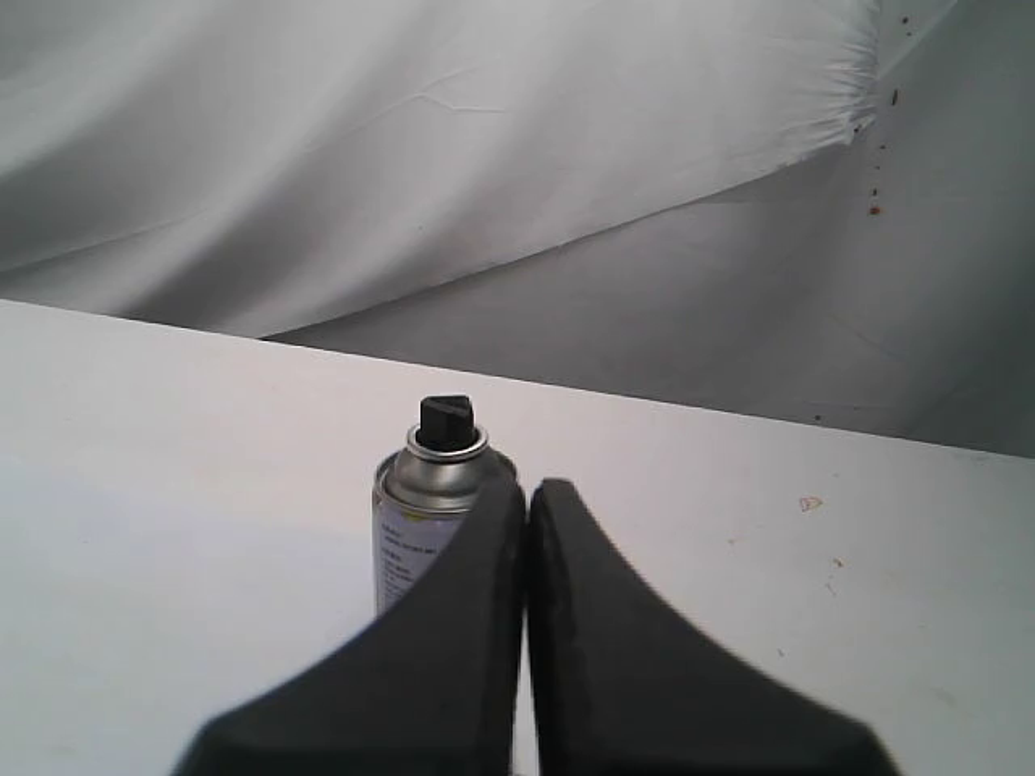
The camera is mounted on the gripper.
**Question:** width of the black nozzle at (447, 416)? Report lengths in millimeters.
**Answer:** 21

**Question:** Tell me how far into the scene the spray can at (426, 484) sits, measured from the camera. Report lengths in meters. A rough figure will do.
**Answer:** 0.29

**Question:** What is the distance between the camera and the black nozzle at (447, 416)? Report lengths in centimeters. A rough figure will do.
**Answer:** 31

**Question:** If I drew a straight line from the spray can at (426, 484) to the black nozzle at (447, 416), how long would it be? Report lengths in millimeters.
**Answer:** 33

